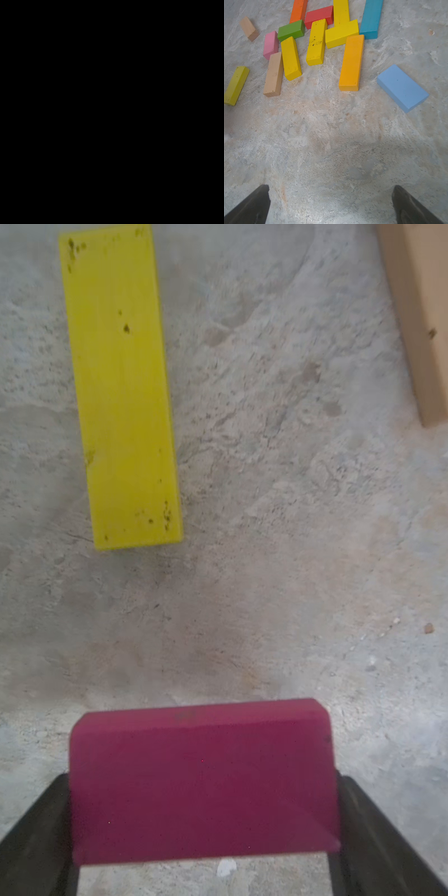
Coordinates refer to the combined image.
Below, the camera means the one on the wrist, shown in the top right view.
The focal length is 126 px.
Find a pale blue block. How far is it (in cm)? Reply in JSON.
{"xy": [403, 88], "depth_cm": 16.3}
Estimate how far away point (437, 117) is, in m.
0.15
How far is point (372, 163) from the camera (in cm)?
16.2
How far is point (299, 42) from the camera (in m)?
0.28
